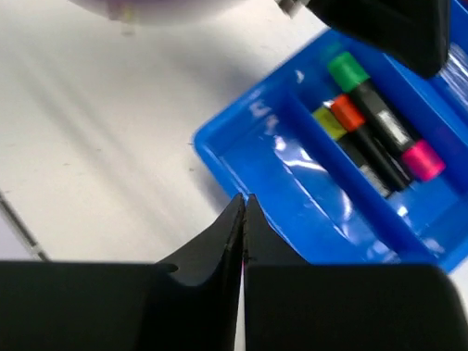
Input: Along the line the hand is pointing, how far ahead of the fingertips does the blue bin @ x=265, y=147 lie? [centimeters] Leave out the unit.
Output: 15.4
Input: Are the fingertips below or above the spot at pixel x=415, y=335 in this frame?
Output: above
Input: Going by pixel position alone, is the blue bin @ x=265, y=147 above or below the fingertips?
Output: above
